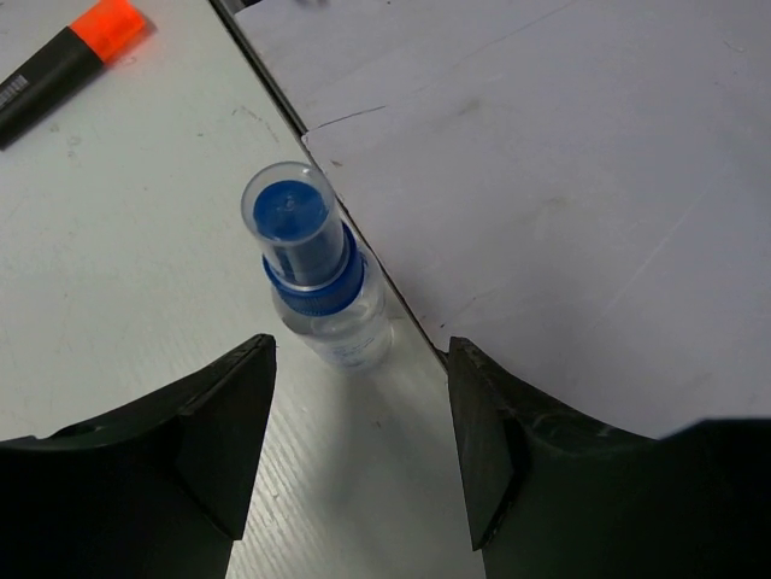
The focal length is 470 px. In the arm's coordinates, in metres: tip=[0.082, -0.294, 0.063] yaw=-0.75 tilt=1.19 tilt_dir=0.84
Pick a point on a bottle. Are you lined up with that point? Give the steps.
Bottle: pixel (316, 268)
Spot straight below the gripper: (359, 347)
Gap right in the picture ≈ -0.003 m
Gap up in the picture ≈ 0.005 m
Picture right, in the arm's axes = (cos(yaw), sin(yaw)) = (cos(-0.75), sin(-0.75)) = (0.732, -0.682)
Picture up, in the arm's axes = (-sin(yaw), cos(yaw)) = (0.682, 0.732)
Move = gap right * picture right + gap up * picture up = -0.003 * (0.732, -0.682) + 0.005 * (0.682, 0.732) = (0.001, 0.006) m
Goal = tip + move = (0.082, -0.294) + (0.001, 0.006) = (0.083, -0.288) m
Length of the move = sqrt(0.001^2 + 0.006^2) = 0.006 m
Lined up (within 0.02 m)? 0.006 < 0.02, so yes
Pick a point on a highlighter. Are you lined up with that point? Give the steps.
Highlighter: pixel (60, 65)
Spot straight below the gripper: (359, 347)
Gap right in the picture ≈ -0.163 m
Gap up in the picture ≈ 0.159 m
Picture right, in the arm's axes = (cos(yaw), sin(yaw)) = (cos(-0.75), sin(-0.75)) = (0.732, -0.682)
Picture up, in the arm's axes = (-sin(yaw), cos(yaw)) = (0.682, 0.732)
Move = gap right * picture right + gap up * picture up = -0.163 * (0.732, -0.682) + 0.159 * (0.682, 0.732) = (-0.011, 0.228) m
Goal = tip + move = (0.082, -0.294) + (-0.011, 0.228) = (0.071, -0.066) m
Length of the move = sqrt((-0.011)^2 + 0.228^2) = 0.228 m
Lined up (within 0.02 m)? 0.228 >= 0.02, so no
